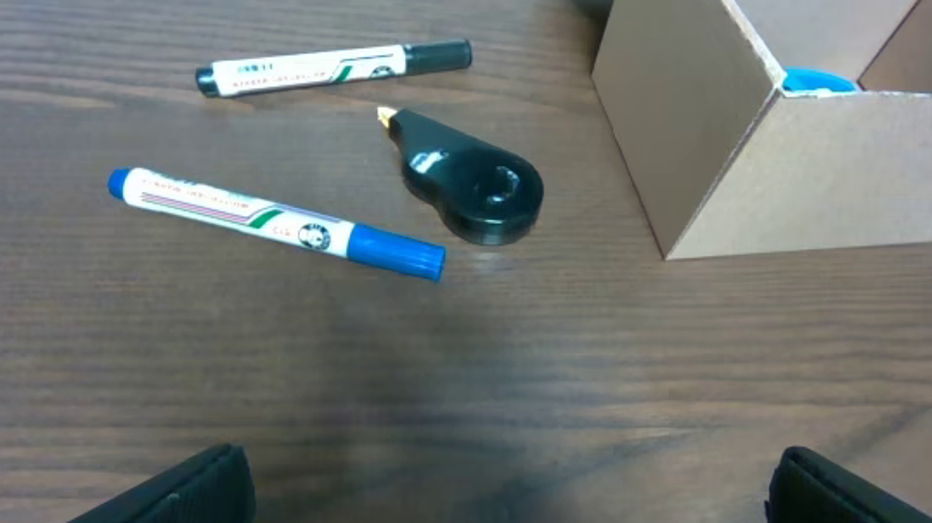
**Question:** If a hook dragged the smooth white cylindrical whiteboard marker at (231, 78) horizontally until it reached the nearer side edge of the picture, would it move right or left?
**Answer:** left

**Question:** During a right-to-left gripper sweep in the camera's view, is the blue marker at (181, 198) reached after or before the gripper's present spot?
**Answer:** after

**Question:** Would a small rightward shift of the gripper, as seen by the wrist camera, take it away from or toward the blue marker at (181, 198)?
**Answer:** away from

